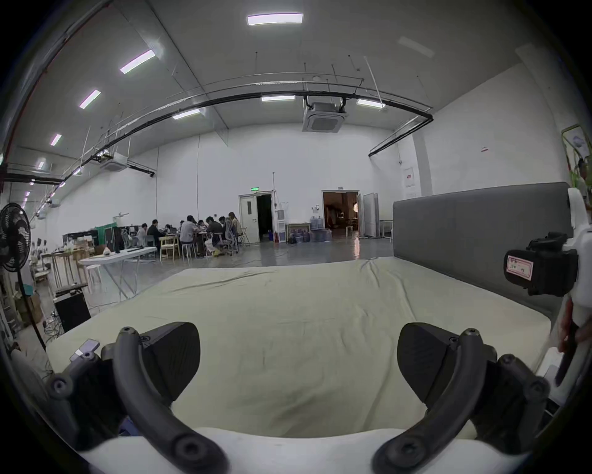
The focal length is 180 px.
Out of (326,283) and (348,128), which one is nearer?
(326,283)

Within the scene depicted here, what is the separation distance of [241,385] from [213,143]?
8628 mm

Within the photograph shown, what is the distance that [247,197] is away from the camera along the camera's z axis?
280.33 inches

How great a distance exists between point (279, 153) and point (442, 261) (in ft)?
24.005

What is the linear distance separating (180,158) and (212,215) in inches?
131.17

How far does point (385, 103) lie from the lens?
3.138m

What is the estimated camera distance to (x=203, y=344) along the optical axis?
46.3 cm

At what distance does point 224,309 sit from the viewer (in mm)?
712

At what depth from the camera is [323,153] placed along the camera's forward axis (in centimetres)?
704.8

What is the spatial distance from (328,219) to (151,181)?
29.698 ft

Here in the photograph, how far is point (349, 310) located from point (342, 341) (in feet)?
0.672

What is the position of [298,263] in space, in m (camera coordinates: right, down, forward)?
(0.049, 0.555, 3.794)

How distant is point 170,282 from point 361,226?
283.75 inches

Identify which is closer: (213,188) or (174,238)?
(174,238)

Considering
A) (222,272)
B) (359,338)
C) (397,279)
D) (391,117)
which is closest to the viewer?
(359,338)

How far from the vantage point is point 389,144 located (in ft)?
18.160

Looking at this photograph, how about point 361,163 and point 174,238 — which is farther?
point 361,163

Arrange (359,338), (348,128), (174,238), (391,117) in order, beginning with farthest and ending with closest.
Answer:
(348,128) → (391,117) → (174,238) → (359,338)

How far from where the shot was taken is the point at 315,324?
59.0 cm

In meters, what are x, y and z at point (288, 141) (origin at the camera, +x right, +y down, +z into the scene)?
(-0.330, -4.168, 6.900)

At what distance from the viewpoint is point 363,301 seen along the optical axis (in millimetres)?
732

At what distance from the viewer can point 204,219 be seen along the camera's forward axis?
274.23 inches

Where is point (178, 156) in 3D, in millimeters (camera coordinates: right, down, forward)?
(-5581, -3866, 6573)
